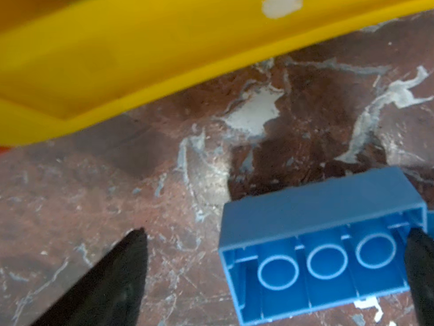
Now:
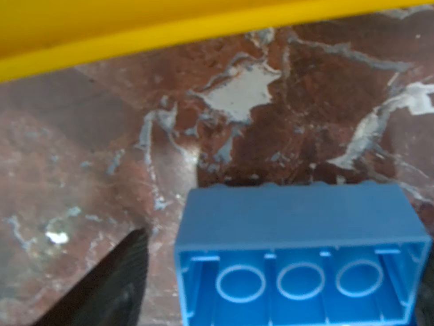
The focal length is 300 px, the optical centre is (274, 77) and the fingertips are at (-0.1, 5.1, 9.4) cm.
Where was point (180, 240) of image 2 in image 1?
[221, 245]
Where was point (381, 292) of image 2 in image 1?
[398, 260]
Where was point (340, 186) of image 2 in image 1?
[347, 177]
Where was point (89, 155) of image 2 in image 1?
[139, 182]
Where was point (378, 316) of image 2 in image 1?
[402, 282]
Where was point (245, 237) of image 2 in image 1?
[274, 230]
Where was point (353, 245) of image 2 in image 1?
[362, 220]
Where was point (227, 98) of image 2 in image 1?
[243, 118]
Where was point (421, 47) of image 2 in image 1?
[395, 51]
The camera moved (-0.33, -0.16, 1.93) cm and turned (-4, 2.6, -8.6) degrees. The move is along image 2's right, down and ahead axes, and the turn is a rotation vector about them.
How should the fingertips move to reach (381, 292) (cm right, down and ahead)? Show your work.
In image 1: (398, 260)
Lens distortion: small
With the camera's turn undone = (398, 260) rotated by (4, -2.6, 8.6) degrees = (352, 244)
Disparity in y = 244 − 292 = -48 px
Pixels from centre = 244 − 77 = 167 px
Depth = (focal length × move down − pixels from centre × move ahead) / disparity = (300 × (-0.16) − 167 × 1.93) / (-48) = (-48 − 322.31) / (-48) = -370.31 / (-48) = 7.7 cm
Right of the camera ≈ 2.8 cm
Down from the camera ≈ 5.2 cm
From the fingertips = (right, down, depth) − fingertips = (2.8, 5.2, 7.7) − (-0.1, 5.1, 9.4) = (2.9, 0.1, -1.7) cm
Between the fingers? maybe
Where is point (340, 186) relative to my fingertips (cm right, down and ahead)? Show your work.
In image 1: (347, 177)
Lens distortion: small
With the camera's turn undone = (347, 177) rotated by (4, -2.6, 8.6) degrees = (318, 162)
Disparity in y = 162 − 186 = -24 px
Pixels from centre = 162 − 77 = 85 px
Depth = (focal length × move down − pixels from centre × move ahead) / disparity = (300 × (-0.16) − 85 × 1.93) / (-24) = (-48 − 164.05) / (-24) = -212.05 / (-24) = 8.8 cm
Right of the camera ≈ 1.9 cm
Down from the camera ≈ 3.0 cm
From the fingertips = (right, down, depth) − fingertips = (1.9, 3.0, 8.8) − (-0.1, 5.1, 9.4) = (2.0, -2.1, -0.6) cm
Between the fingers? no
